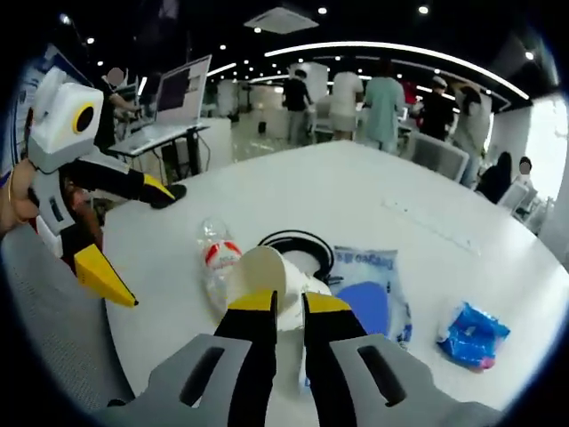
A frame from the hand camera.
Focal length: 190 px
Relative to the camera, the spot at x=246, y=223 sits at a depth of 33.3 cm.
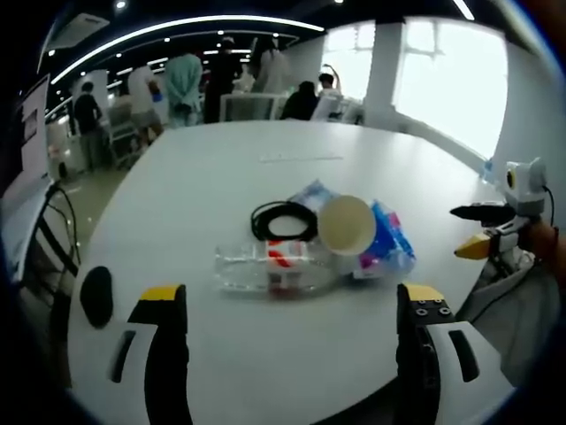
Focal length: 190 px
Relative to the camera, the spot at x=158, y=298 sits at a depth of 7.2 cm.
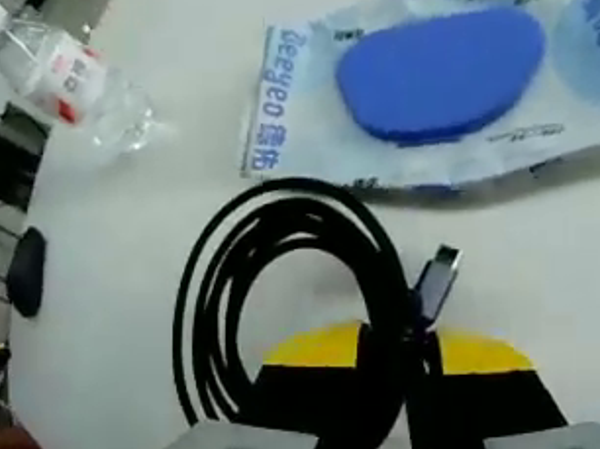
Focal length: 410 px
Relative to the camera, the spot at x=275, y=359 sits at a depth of 9.7 cm.
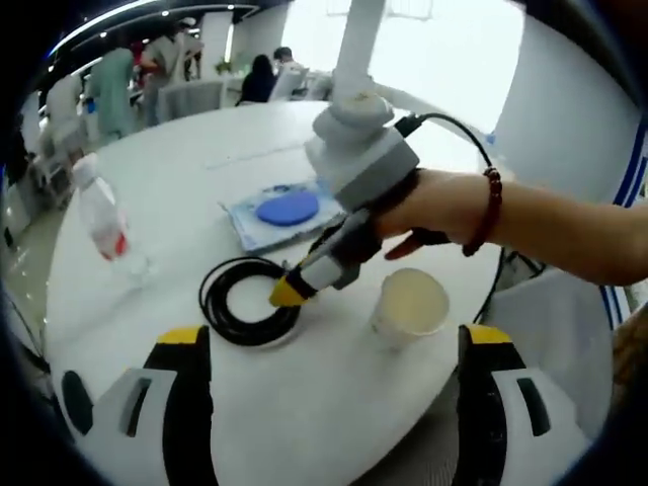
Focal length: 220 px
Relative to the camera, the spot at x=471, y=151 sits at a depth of 119.7 cm.
